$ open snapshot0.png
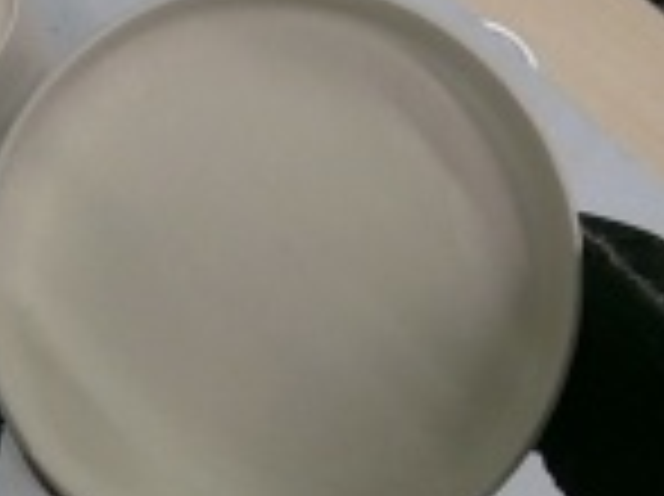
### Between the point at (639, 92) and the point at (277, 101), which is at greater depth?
the point at (639, 92)

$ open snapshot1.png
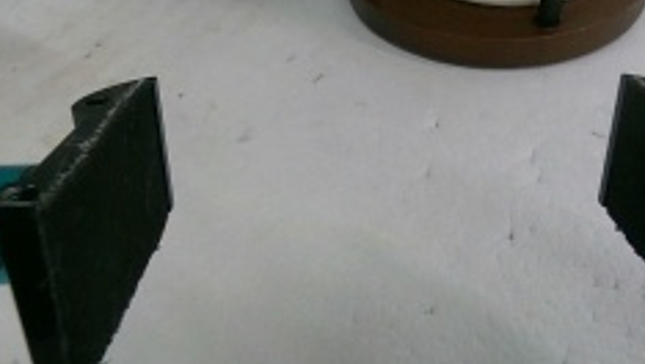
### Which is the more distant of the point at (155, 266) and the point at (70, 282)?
the point at (155, 266)

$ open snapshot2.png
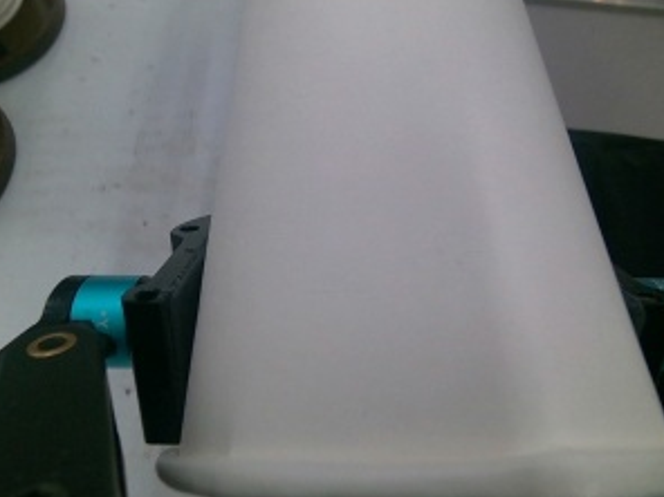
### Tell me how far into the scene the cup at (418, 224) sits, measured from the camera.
2.9 inches

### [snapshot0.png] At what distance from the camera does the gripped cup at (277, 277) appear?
3.9 inches

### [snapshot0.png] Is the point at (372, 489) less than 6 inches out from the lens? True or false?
true

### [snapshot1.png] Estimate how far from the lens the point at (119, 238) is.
3.6 inches

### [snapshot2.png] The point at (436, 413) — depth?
2.5 inches

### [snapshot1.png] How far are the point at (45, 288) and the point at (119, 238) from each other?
0.8 inches

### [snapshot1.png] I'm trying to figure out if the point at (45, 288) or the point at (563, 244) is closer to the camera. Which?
the point at (45, 288)

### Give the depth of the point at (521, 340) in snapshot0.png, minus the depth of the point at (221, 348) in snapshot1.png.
-1.4 inches

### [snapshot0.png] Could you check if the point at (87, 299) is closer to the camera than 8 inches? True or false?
true

